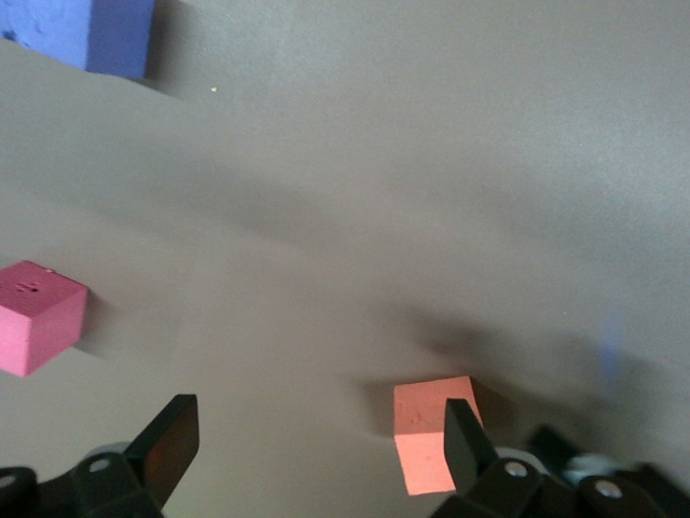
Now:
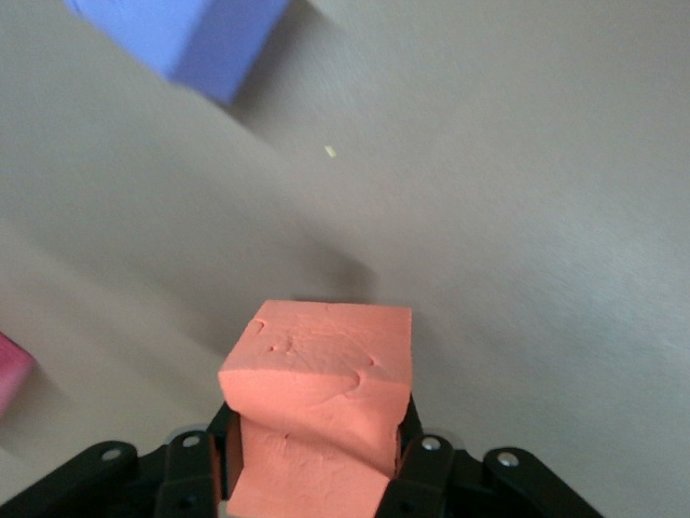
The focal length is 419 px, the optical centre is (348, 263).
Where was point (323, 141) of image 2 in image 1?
[208, 84]
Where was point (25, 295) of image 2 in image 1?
[71, 246]
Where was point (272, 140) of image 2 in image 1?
[178, 94]
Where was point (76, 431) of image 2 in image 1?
[130, 329]
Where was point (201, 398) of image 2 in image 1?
[196, 283]
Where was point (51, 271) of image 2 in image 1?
[80, 226]
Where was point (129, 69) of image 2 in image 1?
[80, 77]
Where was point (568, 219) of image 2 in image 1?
[379, 83]
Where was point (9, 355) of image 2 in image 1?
[74, 287]
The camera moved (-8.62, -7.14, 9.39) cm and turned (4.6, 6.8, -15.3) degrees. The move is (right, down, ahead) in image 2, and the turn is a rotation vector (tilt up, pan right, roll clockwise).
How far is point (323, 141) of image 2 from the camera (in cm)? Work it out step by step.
In image 1: (208, 84)
Lens distortion: small
Without the rotation = (208, 84) rotated by (-4.6, -6.8, 15.3) degrees = (206, 79)
Parallax in x = 206 - 323 = -117 px
Pixels from centre = 206 - 348 = -142 px
Depth = (focal length * move right - pixels from centre * move ahead) / parallax = (419 * (-8.62) - (-142) * 9.39) / (-117) = (-3611.78 - (-1333.38)) / (-117) = -2278.4 / (-117) = 19.5 cm
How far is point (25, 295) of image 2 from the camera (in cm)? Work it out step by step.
In image 1: (71, 246)
Lens distortion: small
Without the rotation = (71, 246) rotated by (-4.6, -6.8, 15.3) degrees = (8, 194)
Parallax in y = 194 - 295 = -101 px
Pixels from centre = 194 - 263 = -69 px
Depth = (focal length * move down - pixels from centre * move ahead) / parallax = (419 * (-7.14) - (-69) * 9.39) / (-101) = (-2991.66 - (-647.91)) / (-101) = -2343.75 / (-101) = 23.2 cm
